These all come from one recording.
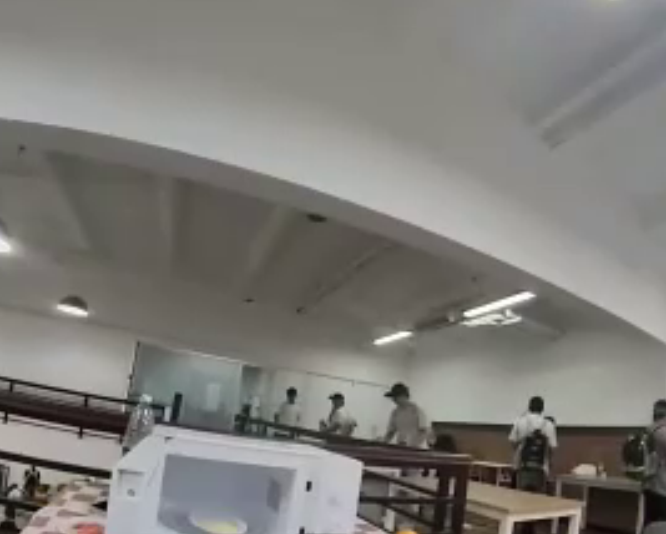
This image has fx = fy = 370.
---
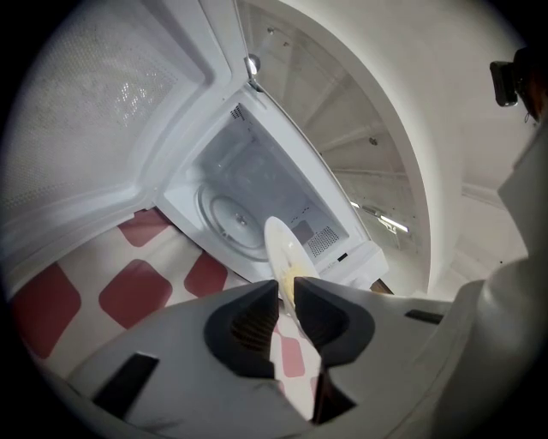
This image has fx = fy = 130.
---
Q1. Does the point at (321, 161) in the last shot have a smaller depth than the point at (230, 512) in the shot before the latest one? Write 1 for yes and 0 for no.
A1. 1

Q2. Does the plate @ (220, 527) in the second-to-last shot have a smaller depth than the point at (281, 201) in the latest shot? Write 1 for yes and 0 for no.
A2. 0

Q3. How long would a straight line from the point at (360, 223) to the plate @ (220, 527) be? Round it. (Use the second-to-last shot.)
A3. Around 5 feet.

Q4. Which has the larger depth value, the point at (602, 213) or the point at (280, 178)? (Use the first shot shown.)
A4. The point at (602, 213).

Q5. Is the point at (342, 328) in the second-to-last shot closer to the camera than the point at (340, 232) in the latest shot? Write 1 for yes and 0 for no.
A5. 0

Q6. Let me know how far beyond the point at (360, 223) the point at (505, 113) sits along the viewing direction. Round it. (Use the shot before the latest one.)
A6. Around 2 feet.

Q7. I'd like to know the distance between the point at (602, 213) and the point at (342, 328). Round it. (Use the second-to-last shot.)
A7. Around 11 feet.

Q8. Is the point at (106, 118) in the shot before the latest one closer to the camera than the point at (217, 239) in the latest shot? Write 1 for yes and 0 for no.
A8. 0

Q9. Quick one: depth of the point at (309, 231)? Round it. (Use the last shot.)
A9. Around 1 foot.

